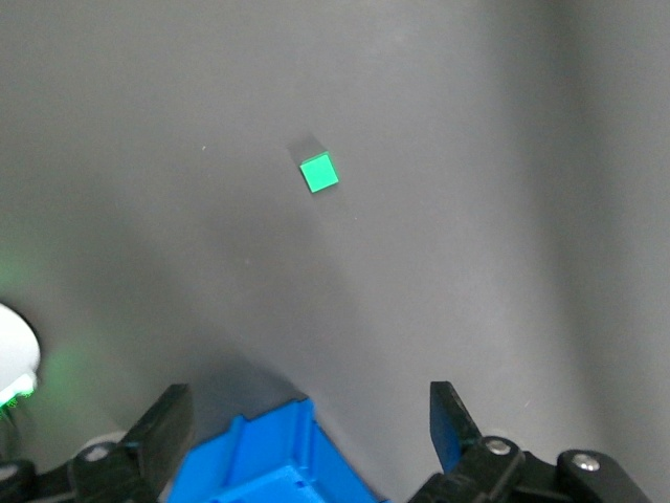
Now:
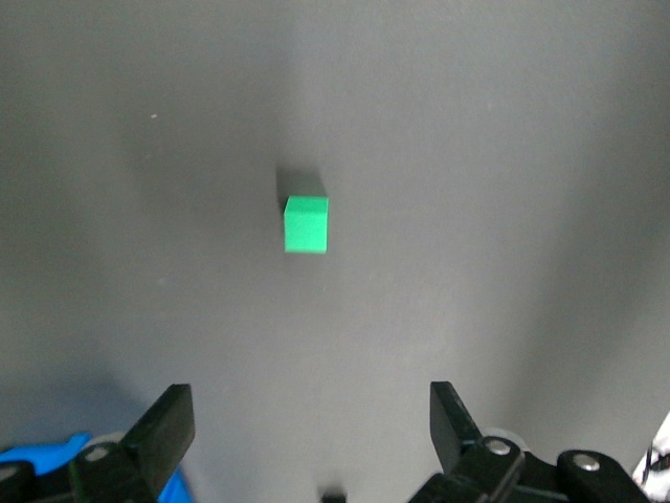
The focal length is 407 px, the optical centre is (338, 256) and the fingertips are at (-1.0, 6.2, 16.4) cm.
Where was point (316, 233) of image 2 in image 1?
[327, 171]
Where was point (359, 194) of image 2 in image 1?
[346, 139]
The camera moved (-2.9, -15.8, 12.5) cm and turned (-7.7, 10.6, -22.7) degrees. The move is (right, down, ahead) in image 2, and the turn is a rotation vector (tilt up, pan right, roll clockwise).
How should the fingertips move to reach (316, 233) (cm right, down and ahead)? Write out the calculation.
In image 1: (327, 171)
Lens distortion: small
Without the rotation = (327, 171) rotated by (7.7, -10.6, 22.7) degrees = (297, 99)
Disparity in y = 99 - 233 = -134 px
Pixels from centre = 99 - 256 = -157 px
Depth = (focal length × move down - pixels from centre × move ahead) / disparity = (407 × (-15.8) - (-157) × 12.5) / (-134) = (-6430.6 - (-1962.5)) / (-134) = -4468.1 / (-134) = 33.3 cm
Right of the camera = (x - centre x) × depth / focal length = (316 - 338) × 33.3 / 407 = -1.8 cm
Down from the camera = (y - centre y) × depth / focal length = (233 - 256) × 33.3 / 407 = -1.9 cm
Offset = (right, down, depth) - fingertips = (-1.8, -1.9, 33.3) - (-1.0, 6.2, 16.4) = (-0.8, -8.1, 16.9) cm
Between the fingers? no
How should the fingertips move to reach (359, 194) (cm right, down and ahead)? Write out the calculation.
In image 1: (346, 139)
Lens distortion: small
Without the rotation = (346, 139) rotated by (7.7, -10.6, 22.7) degrees = (329, 76)
Disparity in y = 76 - 194 = -118 px
Pixels from centre = 76 - 256 = -180 px
Depth = (focal length × move down - pixels from centre × move ahead) / disparity = (407 × (-15.8) - (-180) × 12.5) / (-118) = (-6430.6 - (-2250)) / (-118) = -4180.6 / (-118) = 35.4 cm
Right of the camera = (x - centre x) × depth / focal length = (359 - 338) × 35.4 / 407 = 1.8 cm
Down from the camera = (y - centre y) × depth / focal length = (194 - 256) × 35.4 / 407 = -5.4 cm
Offset = (right, down, depth) - fingertips = (1.8, -5.4, 35.4) - (-1.0, 6.2, 16.4) = (2.8, -11.6, 19.0) cm
Between the fingers? no
